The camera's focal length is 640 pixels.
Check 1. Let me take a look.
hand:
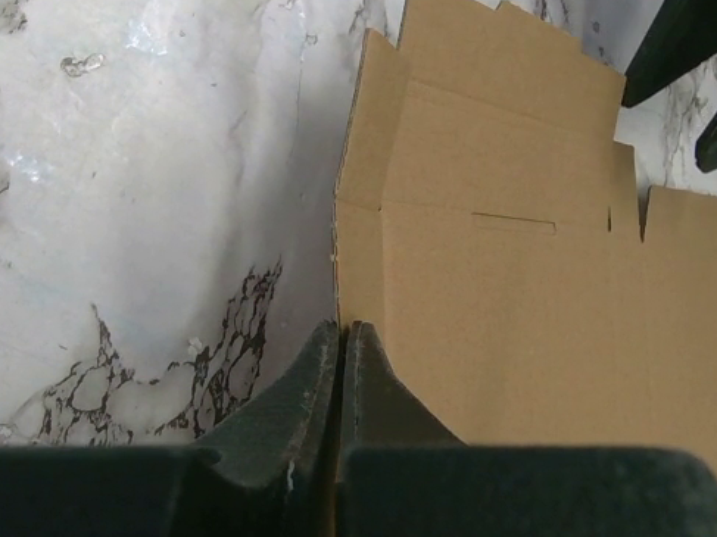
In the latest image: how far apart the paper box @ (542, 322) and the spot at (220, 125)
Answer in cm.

13.3 cm

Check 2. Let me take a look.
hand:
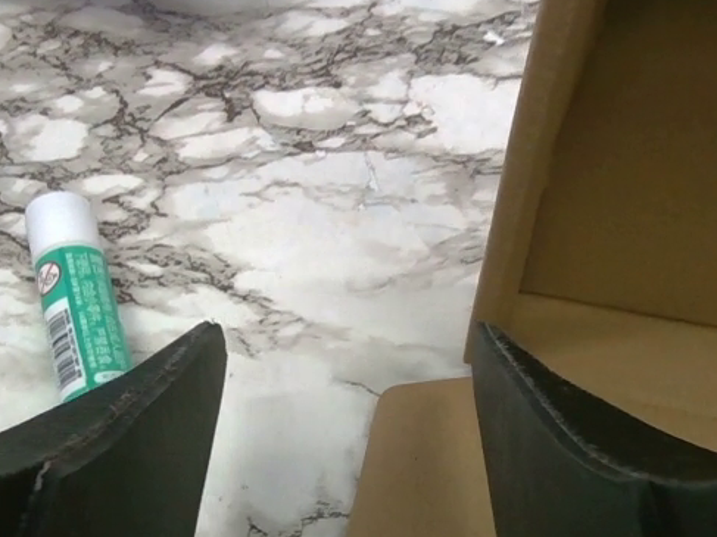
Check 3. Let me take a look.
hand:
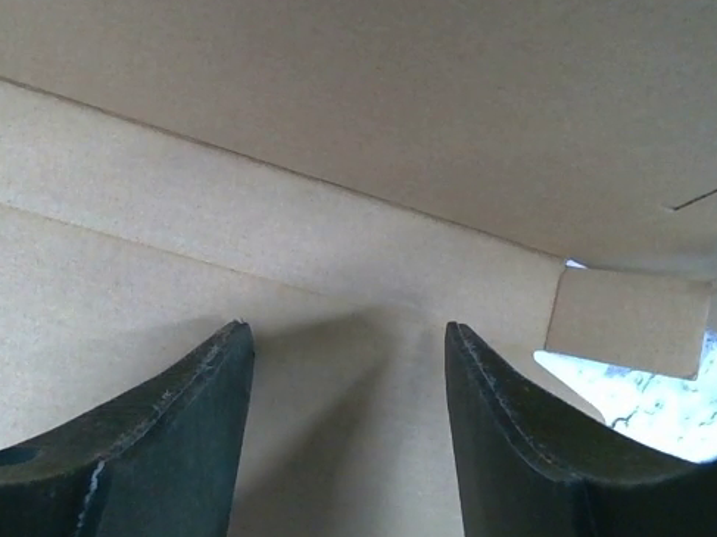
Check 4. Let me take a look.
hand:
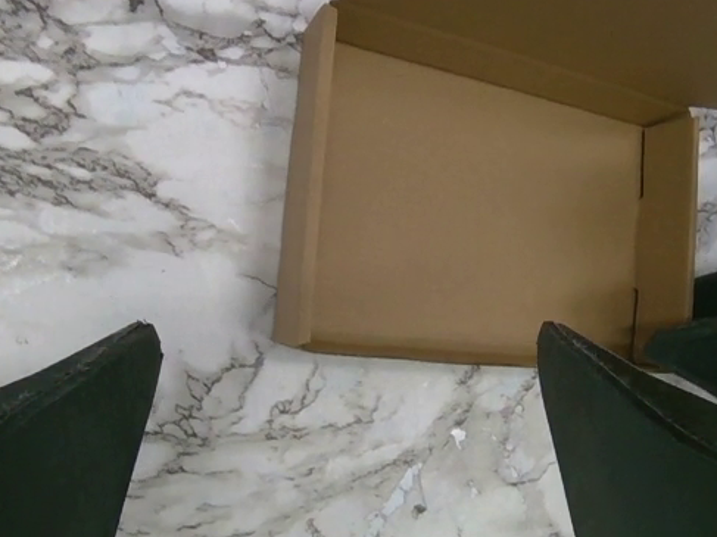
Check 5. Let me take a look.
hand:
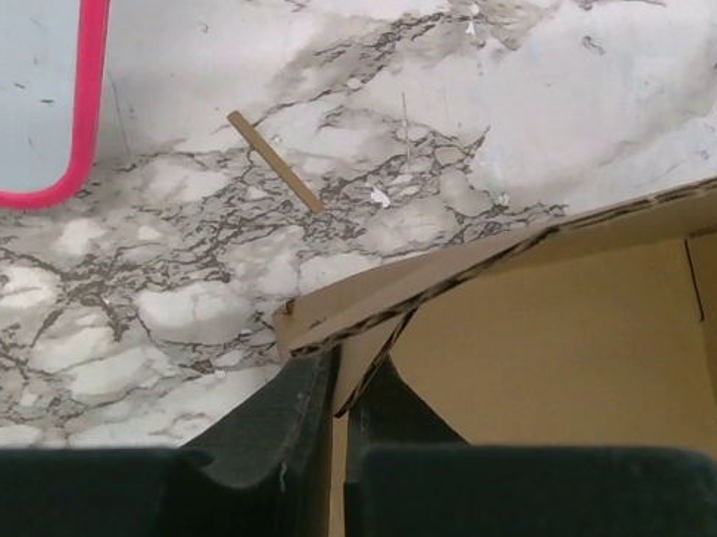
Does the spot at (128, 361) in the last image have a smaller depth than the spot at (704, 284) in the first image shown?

yes

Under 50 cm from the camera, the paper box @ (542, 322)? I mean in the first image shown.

yes

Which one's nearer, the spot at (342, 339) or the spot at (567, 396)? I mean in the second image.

the spot at (567, 396)

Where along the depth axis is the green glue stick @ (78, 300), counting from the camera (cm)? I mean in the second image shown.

17.5 cm

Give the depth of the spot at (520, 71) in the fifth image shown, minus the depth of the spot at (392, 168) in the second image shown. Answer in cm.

5.7 cm

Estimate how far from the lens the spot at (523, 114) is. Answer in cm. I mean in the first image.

22.2 cm

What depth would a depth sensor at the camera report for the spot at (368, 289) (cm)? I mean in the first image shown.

17.5 cm

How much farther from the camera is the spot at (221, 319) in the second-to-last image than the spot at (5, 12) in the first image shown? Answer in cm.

7.7 cm

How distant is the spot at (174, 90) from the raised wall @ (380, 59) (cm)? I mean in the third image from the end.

5.0 cm

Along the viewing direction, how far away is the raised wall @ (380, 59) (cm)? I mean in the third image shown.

10.9 cm

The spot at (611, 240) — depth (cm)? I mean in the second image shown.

16.2 cm

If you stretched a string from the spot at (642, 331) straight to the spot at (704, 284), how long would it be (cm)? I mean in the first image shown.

6.7 cm

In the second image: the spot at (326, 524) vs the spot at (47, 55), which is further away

the spot at (47, 55)

